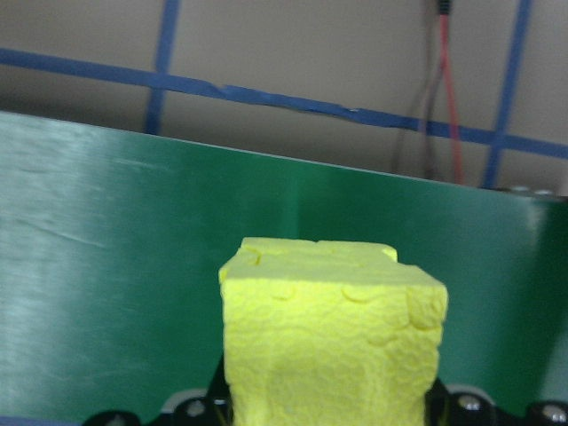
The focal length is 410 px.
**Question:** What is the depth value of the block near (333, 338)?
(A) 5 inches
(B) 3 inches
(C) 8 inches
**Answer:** A

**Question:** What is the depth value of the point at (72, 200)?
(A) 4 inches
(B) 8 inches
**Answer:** B

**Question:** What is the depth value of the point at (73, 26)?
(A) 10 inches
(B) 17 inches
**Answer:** A

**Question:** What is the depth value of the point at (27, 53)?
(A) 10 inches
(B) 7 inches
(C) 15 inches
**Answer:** A

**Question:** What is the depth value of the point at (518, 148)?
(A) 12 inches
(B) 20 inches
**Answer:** A

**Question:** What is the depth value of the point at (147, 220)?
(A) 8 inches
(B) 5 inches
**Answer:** A

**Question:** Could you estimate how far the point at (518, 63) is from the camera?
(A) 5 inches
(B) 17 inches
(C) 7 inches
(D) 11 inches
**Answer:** D

